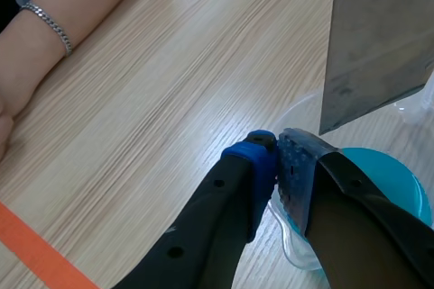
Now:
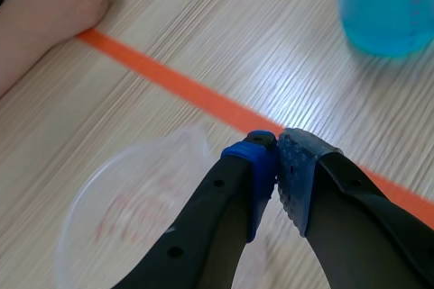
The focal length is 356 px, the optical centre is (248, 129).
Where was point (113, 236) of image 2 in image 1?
out of view
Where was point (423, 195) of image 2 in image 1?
out of view
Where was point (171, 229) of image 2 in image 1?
on the gripper
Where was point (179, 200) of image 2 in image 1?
out of view
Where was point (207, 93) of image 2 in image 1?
out of view
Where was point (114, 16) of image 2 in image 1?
[9, 169]
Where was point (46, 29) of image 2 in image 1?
out of view
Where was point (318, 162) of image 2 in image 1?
on the gripper
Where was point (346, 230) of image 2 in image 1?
on the gripper
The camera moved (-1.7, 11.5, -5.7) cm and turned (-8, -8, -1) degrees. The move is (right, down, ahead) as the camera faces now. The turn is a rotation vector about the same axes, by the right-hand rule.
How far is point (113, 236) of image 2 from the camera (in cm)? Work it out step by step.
In image 1: out of view, so can't triangulate
Depth by eye ≈ 26.4 cm
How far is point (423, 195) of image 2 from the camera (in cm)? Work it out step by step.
In image 1: out of view, so can't triangulate
Depth by eye ≈ 21.2 cm
